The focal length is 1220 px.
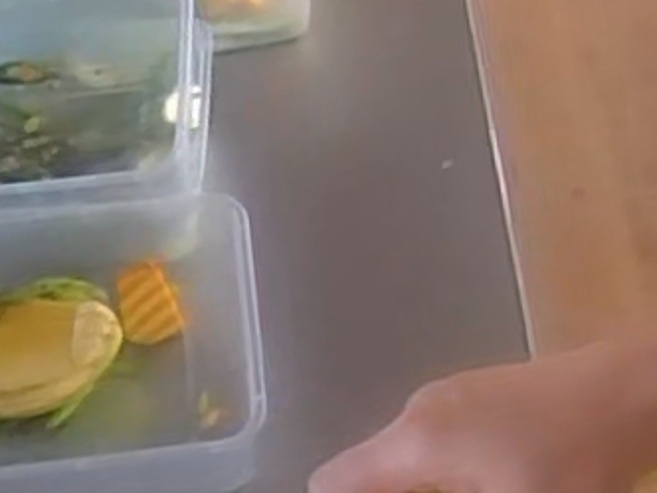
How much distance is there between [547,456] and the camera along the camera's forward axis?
1.315 feet

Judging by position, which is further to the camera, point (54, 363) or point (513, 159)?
point (513, 159)

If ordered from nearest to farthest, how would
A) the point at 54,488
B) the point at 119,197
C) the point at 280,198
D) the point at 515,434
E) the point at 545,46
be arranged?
the point at 515,434, the point at 54,488, the point at 119,197, the point at 280,198, the point at 545,46

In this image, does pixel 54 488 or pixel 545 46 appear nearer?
pixel 54 488

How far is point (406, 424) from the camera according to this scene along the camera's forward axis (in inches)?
16.58

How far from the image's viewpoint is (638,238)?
75.29 inches

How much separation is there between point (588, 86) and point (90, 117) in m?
1.611

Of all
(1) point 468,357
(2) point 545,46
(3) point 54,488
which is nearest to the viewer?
(3) point 54,488

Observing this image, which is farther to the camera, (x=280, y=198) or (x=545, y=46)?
(x=545, y=46)

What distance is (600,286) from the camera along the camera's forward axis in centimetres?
185.6

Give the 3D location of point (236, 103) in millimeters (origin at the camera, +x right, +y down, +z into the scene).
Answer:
(-62, -96, 825)

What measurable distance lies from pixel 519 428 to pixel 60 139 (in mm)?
374

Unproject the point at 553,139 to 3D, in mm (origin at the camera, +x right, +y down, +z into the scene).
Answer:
(371, -178, 2076)

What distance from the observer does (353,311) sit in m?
0.950

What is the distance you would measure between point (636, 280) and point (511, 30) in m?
0.637

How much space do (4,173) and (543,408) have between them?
37.4cm

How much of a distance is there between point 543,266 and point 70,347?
53.30 inches

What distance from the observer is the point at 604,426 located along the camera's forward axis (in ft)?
1.318

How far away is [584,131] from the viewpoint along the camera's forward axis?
2095mm

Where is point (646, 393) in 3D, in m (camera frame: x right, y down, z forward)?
(0.102, 0.047, 0.405)

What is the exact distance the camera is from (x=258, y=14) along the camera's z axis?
0.776 metres

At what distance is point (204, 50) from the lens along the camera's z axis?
699 millimetres

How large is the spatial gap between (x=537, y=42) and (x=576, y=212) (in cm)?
46.8
